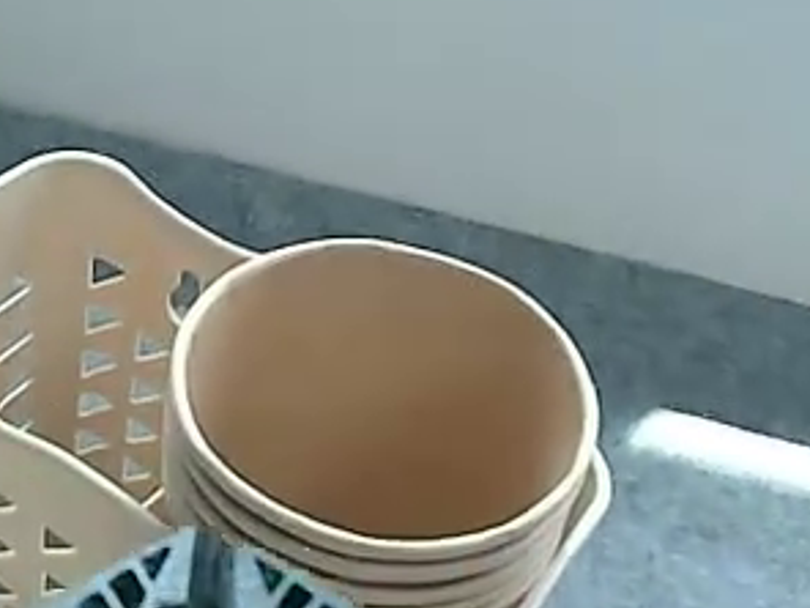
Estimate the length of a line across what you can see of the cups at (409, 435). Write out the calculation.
Real size: about 8.3 cm
Edges: (187, 312), (585, 532)
Size in the image = sqrt((585 - 187)^2 + (532 - 312)^2) = 455 px
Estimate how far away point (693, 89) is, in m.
0.51
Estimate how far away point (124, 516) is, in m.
0.22
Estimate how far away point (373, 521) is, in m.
0.27
